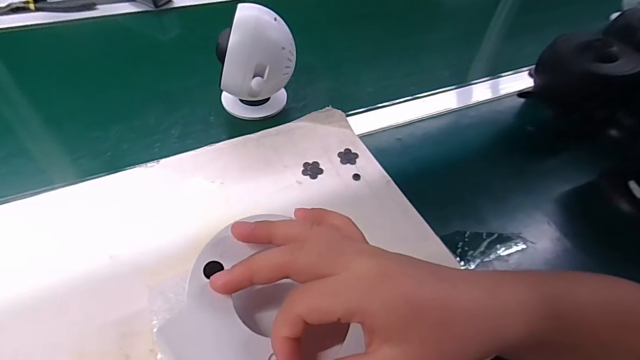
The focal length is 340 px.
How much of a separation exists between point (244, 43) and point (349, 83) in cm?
20.7

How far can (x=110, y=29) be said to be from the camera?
0.667 meters

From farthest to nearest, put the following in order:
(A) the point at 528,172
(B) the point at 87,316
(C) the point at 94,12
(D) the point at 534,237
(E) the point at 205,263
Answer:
(C) the point at 94,12, (A) the point at 528,172, (D) the point at 534,237, (B) the point at 87,316, (E) the point at 205,263

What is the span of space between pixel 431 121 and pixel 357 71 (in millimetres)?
161

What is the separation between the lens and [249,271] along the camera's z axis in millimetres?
172

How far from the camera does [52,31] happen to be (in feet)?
2.070

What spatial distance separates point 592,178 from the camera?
1.491 ft

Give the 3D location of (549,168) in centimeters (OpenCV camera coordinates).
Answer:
(31.5, -1.5, 47.0)

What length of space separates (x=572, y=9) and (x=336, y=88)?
935mm

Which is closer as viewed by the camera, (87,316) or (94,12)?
(87,316)

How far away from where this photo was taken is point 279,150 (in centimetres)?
43.9

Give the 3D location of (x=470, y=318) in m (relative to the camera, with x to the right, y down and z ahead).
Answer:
(0.074, 0.068, 0.169)

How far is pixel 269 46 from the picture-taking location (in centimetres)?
40.9

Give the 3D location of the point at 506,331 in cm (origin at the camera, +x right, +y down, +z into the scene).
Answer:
(9.4, 7.7, 17.4)

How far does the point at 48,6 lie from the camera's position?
630 millimetres

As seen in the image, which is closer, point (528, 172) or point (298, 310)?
point (298, 310)

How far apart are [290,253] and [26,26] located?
2.429 feet

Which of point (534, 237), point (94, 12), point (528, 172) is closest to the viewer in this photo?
point (534, 237)

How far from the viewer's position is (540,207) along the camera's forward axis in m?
0.451

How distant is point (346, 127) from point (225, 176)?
0.181 meters

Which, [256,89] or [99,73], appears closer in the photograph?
[256,89]

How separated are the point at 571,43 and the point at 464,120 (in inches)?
6.81

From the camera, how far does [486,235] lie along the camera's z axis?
39.0 centimetres
